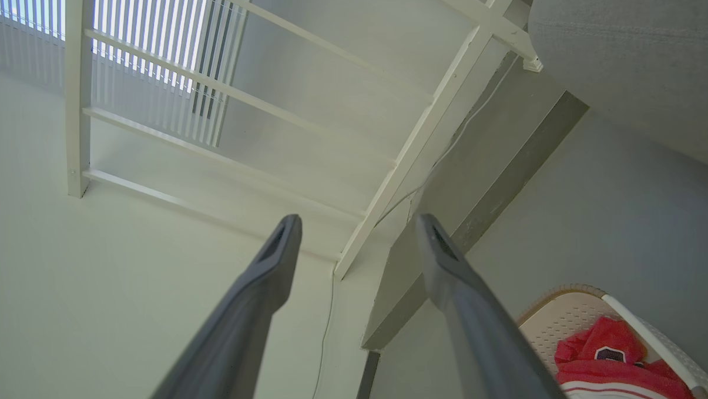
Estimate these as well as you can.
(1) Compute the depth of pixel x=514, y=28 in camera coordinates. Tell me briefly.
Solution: Around 25.2 in.
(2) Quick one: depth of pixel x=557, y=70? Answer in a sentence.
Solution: I'd say 14.5 in.
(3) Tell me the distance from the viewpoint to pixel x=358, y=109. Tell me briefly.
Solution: 38.2 in, roughly.
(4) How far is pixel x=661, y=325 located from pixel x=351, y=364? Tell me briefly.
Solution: Around 33.6 in, point to point.
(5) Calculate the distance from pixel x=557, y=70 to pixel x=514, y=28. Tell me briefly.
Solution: Roughly 14.3 in.
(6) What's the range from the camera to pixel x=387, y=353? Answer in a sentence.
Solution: It's about 38.7 in away.
